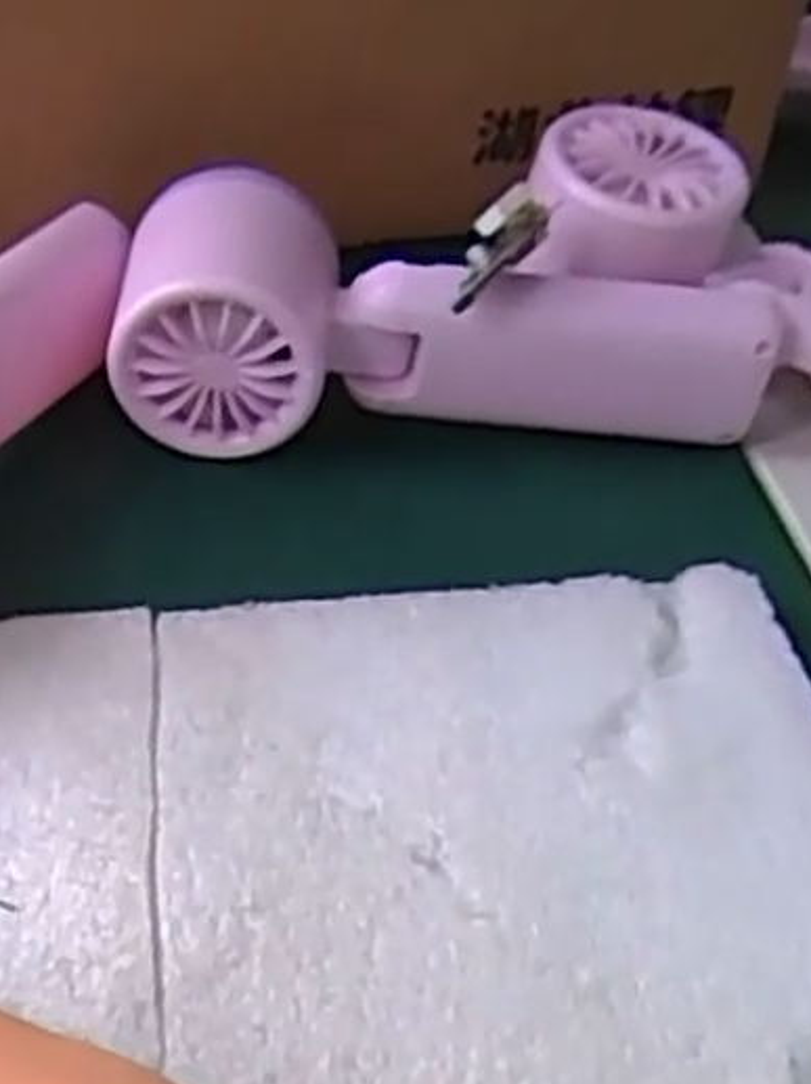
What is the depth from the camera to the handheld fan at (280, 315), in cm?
37.7
